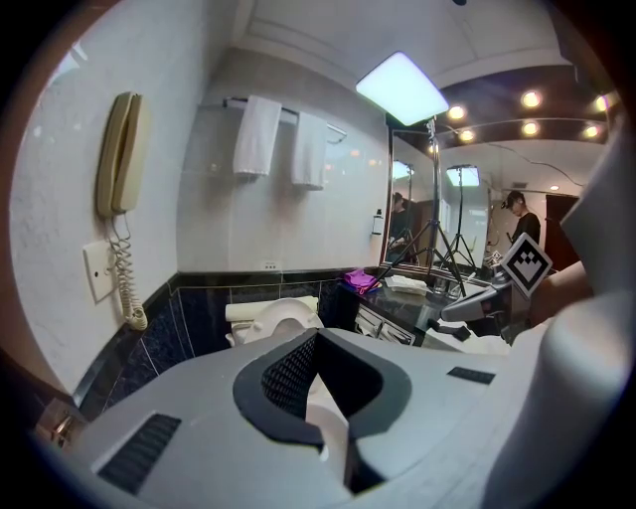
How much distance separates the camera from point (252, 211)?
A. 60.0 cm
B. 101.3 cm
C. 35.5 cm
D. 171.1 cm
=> A.
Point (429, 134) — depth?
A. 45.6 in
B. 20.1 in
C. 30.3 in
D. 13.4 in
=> C.
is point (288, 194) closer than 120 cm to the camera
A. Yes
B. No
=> A.
